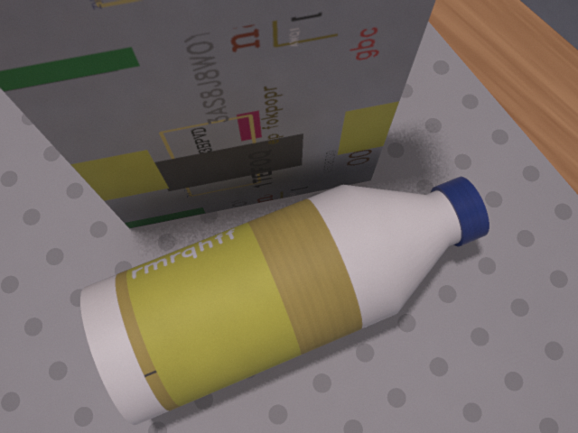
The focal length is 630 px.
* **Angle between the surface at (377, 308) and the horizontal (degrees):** 61 degrees
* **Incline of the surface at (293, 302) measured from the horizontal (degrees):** 26 degrees
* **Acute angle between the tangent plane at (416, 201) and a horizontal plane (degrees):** 41 degrees
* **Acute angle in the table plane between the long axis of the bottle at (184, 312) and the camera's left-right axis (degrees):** 23 degrees
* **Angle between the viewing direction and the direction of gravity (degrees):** 17 degrees
